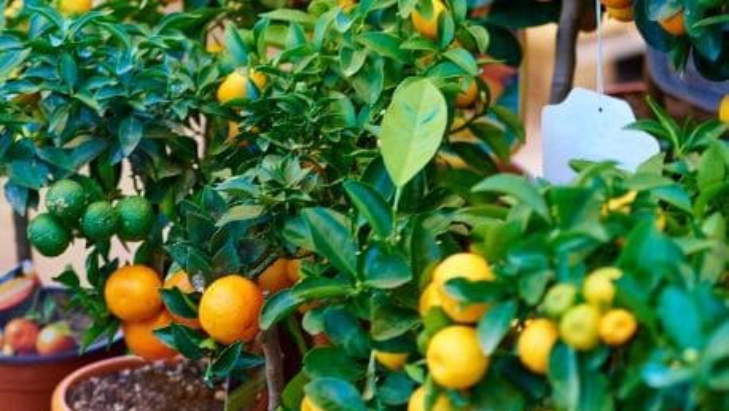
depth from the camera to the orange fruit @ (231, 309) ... 1.64 m
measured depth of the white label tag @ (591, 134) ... 1.63 m
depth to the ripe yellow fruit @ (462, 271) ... 1.41 m
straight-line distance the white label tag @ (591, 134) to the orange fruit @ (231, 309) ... 0.27 m
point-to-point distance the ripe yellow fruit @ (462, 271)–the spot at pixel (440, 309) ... 0.03 m
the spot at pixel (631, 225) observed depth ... 1.38 m
